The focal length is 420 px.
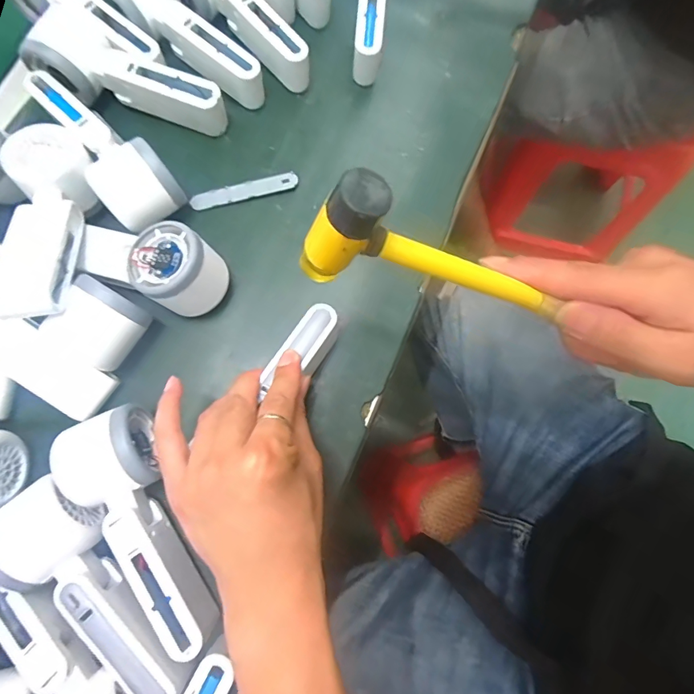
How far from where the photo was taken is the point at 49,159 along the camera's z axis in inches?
12.88

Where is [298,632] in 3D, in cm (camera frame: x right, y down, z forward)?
(-2.6, 15.6, 23.0)

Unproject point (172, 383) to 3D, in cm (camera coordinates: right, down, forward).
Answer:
(-11.6, 2.4, 28.0)

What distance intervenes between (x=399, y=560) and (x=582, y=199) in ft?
3.443

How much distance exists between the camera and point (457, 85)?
1.309ft

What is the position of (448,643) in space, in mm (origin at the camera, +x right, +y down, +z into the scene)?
(100, 292, 416)

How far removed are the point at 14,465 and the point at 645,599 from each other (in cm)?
48.9

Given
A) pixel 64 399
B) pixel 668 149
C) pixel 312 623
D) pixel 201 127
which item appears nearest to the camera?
pixel 312 623

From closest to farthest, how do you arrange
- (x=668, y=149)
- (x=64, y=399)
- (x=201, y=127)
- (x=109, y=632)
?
(x=109, y=632) < (x=64, y=399) < (x=201, y=127) < (x=668, y=149)

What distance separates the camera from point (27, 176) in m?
0.320

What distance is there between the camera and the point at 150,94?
14.23 inches

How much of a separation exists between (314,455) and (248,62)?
33.4 centimetres

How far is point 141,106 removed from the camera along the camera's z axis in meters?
0.380

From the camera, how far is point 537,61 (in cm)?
59.7

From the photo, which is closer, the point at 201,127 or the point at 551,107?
the point at 201,127

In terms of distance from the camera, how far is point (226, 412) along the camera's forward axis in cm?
26.2

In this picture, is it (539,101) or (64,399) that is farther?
(539,101)

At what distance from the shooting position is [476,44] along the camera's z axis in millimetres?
408

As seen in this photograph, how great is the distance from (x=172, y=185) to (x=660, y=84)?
25.94 inches

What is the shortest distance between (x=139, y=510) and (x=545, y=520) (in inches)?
14.76

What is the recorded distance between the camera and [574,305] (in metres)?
0.224

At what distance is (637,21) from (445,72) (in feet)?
1.353

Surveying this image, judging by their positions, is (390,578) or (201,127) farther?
(390,578)
